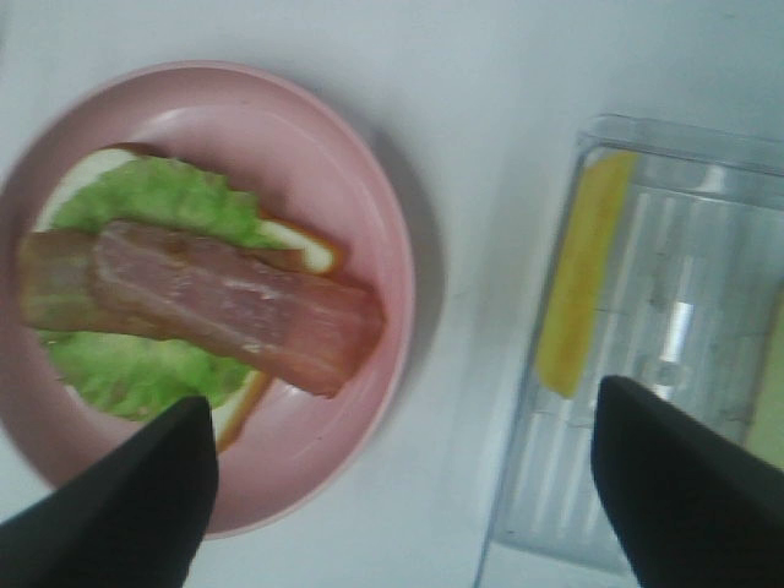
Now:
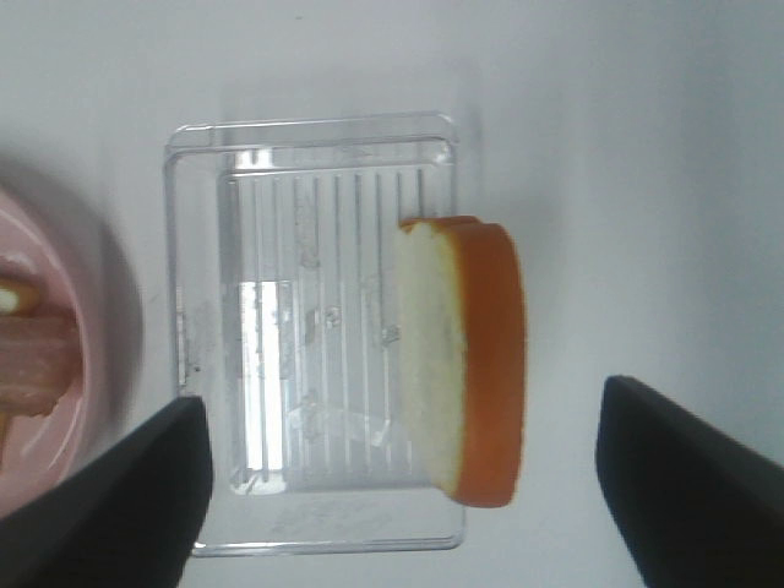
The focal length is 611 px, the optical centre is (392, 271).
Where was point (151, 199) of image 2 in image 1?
[490, 180]
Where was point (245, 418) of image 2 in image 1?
[530, 459]
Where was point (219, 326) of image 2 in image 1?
[529, 345]
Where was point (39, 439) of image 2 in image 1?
[294, 417]
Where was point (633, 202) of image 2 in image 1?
out of view
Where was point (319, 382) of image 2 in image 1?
hidden
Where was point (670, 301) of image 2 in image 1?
out of view
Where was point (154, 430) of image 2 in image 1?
on the gripper
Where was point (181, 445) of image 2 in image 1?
on the gripper
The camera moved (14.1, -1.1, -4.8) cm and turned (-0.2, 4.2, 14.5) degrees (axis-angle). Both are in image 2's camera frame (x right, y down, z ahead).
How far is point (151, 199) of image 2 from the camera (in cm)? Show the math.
In image 1: (490, 180)
Lens distortion: small
With the camera's turn undone = (490, 180) rotated by (0.2, -4.2, -14.5) degrees = (419, 163)
Disparity in x = 419 − 151 = 268 px
Pixels from centre = 419 − 392 = 27 px
Depth = (focal length × move right − pixels from centre × move ahead) / disparity = (611 × 14.1 − 27 × (-4.8)) / 268 = (8615.1 − (-129.6)) / 268 = 8744.7 / 268 = 32.6 cm
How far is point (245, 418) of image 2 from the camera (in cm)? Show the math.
In image 1: (530, 459)
Lens distortion: small
With the camera's turn undone = (530, 459) rotated by (0.2, -4.2, -14.5) degrees = (525, 419)
Disparity in x = 525 − 245 = 280 px
Pixels from centre = 525 − 392 = 133 px
Depth = (focal length × move right − pixels from centre × move ahead) / disparity = (611 × 14.1 − 133 × (-4.8)) / 280 = (8615.1 − (-638.4)) / 280 = 9253.5 / 280 = 33.0 cm
